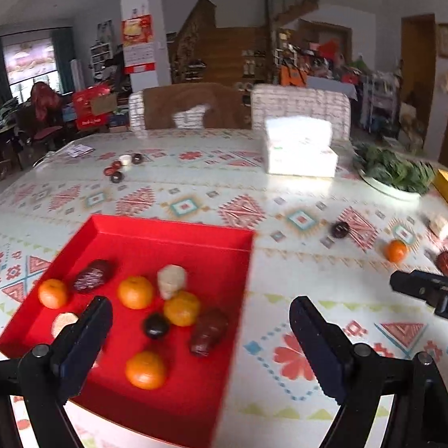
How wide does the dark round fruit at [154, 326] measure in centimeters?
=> 2.3 centimetres
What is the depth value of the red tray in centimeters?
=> 16.3 centimetres
